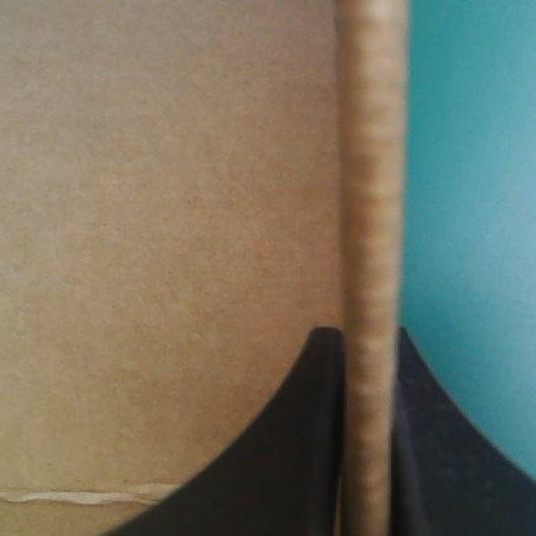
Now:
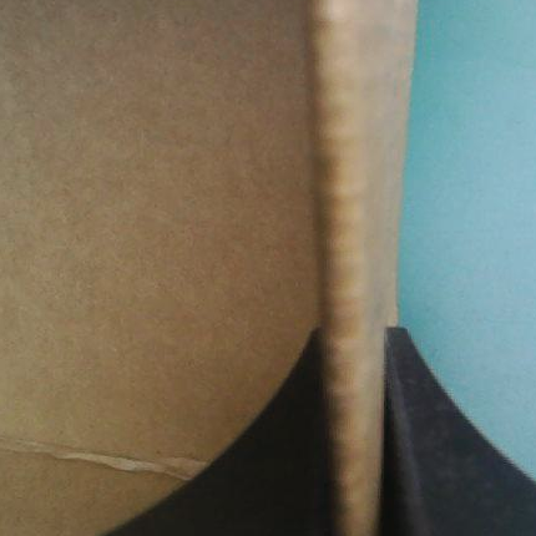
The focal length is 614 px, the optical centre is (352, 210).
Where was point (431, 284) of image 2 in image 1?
[468, 218]
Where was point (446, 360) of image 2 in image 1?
[476, 291]
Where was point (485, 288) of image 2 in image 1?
[522, 224]
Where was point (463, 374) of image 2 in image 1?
[491, 305]
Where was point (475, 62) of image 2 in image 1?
out of view
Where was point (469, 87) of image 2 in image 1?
[524, 25]
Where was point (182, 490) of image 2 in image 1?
on the gripper
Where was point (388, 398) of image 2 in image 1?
on the gripper
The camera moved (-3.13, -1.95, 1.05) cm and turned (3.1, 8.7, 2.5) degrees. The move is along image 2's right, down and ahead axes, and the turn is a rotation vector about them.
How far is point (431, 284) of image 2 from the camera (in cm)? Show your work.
In image 1: (468, 218)
Lens distortion: small
Corrected for the turn = (468, 218) rotated by (-3.1, -8.7, -2.5) degrees = (375, 248)
Shift in x = 375 - 431 = -56 px
Pixels from centre = 375 - 352 = 23 px
Depth = (focal length × move right - pixels from centre × move ahead) / shift = (614 × (-3.13) - 23 × 1.05) / (-56) = (-1921.82 - 24.15) / (-56) = -1945.97 / (-56) = 34.7 cm
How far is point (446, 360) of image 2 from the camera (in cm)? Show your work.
In image 1: (476, 291)
Lens distortion: small
Corrected for the turn = (476, 291) rotated by (-3.1, -8.7, -2.5) degrees = (386, 320)
Shift in x = 386 - 446 = -60 px
Pixels from centre = 386 - 352 = 34 px
Depth = (focal length × move right - pixels from centre × move ahead) / shift = (614 × (-3.13) - 34 × 1.05) / (-60) = (-1921.82 - 35.7) / (-60) = -1957.52 / (-60) = 32.6 cm
